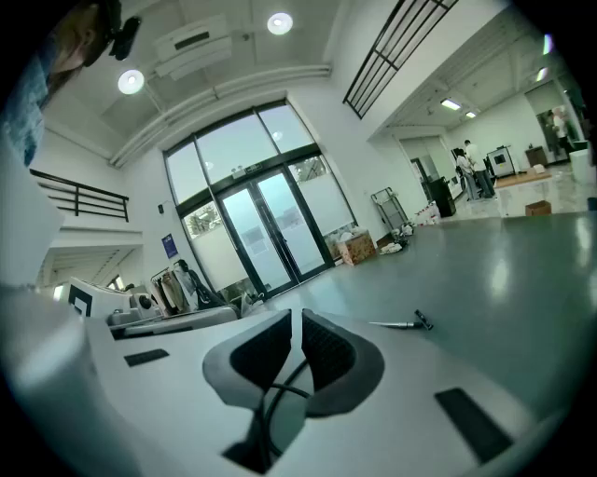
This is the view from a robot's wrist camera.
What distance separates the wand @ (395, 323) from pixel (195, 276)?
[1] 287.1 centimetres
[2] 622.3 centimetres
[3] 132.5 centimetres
1
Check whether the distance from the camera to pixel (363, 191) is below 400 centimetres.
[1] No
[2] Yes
2
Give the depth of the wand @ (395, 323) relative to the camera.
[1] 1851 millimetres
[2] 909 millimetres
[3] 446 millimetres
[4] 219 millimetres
2
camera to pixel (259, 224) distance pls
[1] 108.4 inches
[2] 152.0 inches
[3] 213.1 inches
1
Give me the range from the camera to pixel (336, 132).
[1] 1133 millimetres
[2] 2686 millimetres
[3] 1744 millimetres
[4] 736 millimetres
2
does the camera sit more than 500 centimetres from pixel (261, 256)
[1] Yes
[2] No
2
